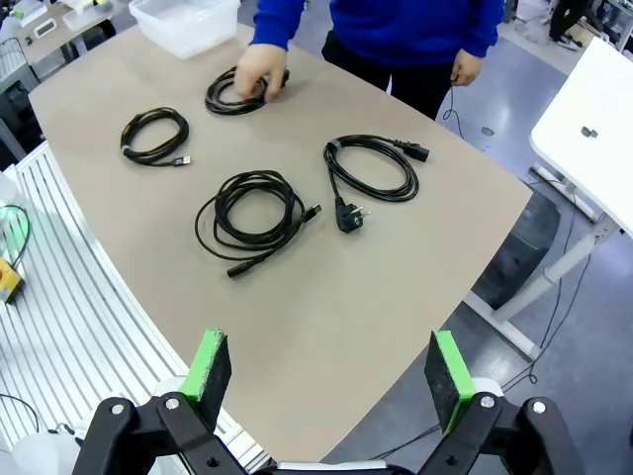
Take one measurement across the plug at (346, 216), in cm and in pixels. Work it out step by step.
Real span ≈ 4.3 cm
Opposite edges: (335, 211), (362, 224)
Span in pixels = √((362 - 335)² + (224 - 211)²) = 30 px
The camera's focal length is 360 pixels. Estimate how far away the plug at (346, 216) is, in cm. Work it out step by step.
Distance from the camera = focal length · real span / span in pixels = 360 · 4.3 / 30 = 51.6 cm
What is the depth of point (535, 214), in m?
1.099
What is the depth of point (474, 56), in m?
0.713
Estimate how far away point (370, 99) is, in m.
0.672
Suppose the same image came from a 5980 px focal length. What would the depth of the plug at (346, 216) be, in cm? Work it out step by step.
Distance from the camera = focal length · real span / span in pixels = 5980 · 4.3 / 30 = 857.1 cm
